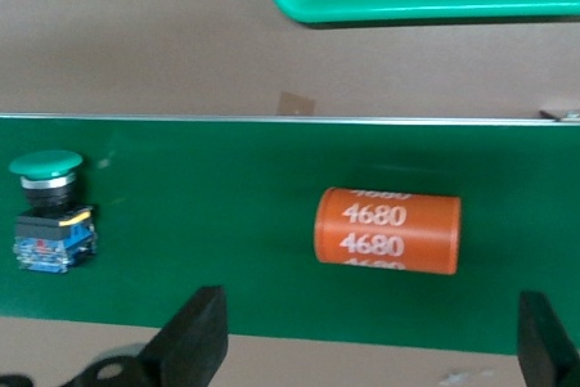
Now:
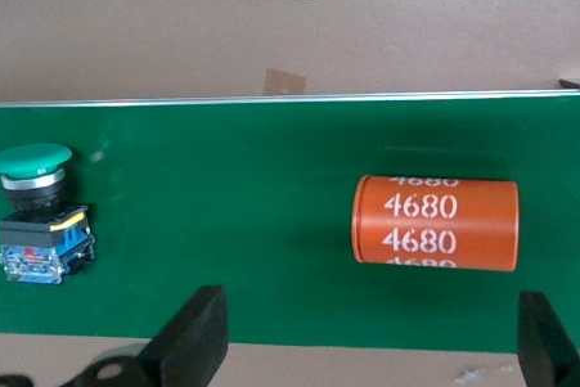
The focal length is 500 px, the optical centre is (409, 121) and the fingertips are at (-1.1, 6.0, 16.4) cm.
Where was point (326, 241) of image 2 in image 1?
[299, 244]
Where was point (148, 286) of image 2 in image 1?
[144, 279]
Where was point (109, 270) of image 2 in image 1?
[109, 264]
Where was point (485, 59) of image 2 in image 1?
[474, 90]
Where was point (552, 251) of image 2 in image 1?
[512, 258]
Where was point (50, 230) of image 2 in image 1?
[59, 225]
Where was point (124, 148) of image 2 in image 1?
[127, 157]
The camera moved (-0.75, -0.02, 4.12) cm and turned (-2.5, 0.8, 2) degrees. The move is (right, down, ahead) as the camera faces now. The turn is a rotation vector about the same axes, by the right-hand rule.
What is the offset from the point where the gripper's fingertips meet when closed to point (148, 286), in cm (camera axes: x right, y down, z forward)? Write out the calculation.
Same point in image 1: (144, 279)
Lens distortion: small
Without the rotation = (144, 279) rotated by (2.5, -0.8, -2) degrees = (144, 266)
Disparity in y = 266 − 286 = -20 px
Pixels from centre = 266 − 121 = 145 px
Depth = (focal length × move down − pixels from centre × move ahead) / disparity = (500 × (-0.02) − 145 × 4.12) / (-20) = (-10 − 597.4) / (-20) = -607.4 / (-20) = 30.4 cm
Right of the camera ≈ -16.1 cm
Down from the camera ≈ 10.1 cm
From the fingertips = (right, down, depth) − fingertips = (-16.1, 10.1, 30.4) − (-1.1, 6.0, 16.4) = (-15.0, 4.1, 14.0) cm
Is that point where the fingertips would close? no
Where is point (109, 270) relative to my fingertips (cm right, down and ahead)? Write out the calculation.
Same point in image 1: (109, 264)
Lens distortion: small
Without the rotation = (109, 264) rotated by (2.5, -0.8, -2) degrees = (108, 252)
Disparity in y = 252 − 270 = -18 px
Pixels from centre = 252 − 121 = 131 px
Depth = (focal length × move down − pixels from centre × move ahead) / disparity = (500 × (-0.02) − 131 × 4.12) / (-18) = (-10 − 539.72) / (-18) = -549.72 / (-18) = 30.5 cm
Right of the camera ≈ -18.5 cm
Down from the camera ≈ 9.2 cm
From the fingertips = (right, down, depth) − fingertips = (-18.5, 9.2, 30.5) − (-1.1, 6.0, 16.4) = (-17.4, 3.2, 14.1) cm
Is that point where the fingertips would close? no
